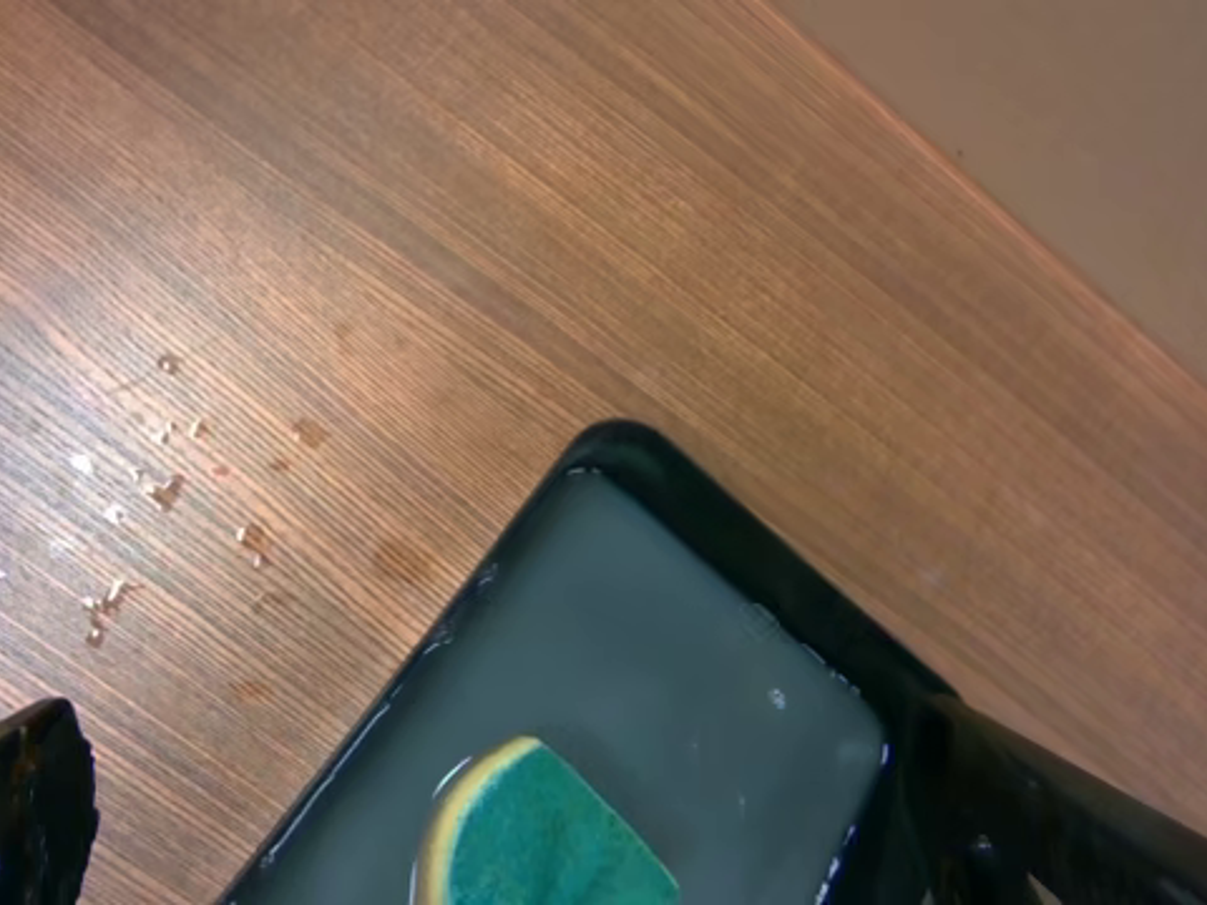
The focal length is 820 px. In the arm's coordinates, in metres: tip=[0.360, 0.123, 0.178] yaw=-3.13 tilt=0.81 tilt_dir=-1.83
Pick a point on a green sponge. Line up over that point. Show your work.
Green sponge: at (529, 840)
Going straight down, the gripper lands at: (340, 724)
Error right in the image ≈ 0.062 m
Error up in the image ≈ -0.036 m
Image right, in the arm's axes = (cos(yaw), sin(yaw)) = (cos(-3.13), sin(-3.13)) = (-1.000, -0.012)
Image up, in the arm's axes = (-sin(yaw), cos(yaw)) = (0.012, -1.000)
Move = error right × image right + error up × image up = 0.062 × (-1.000, -0.012) + (-0.036) × (0.012, -1.000) = (-0.062, 0.035) m
New position = tip + move = (0.360, 0.123) + (-0.062, 0.035) = (0.298, 0.158) m
Length of the move = √((-0.062)² + 0.035²) = 0.071 m
Already lined up (within 0.02 m)? 0.071 ≥ 0.02, so no
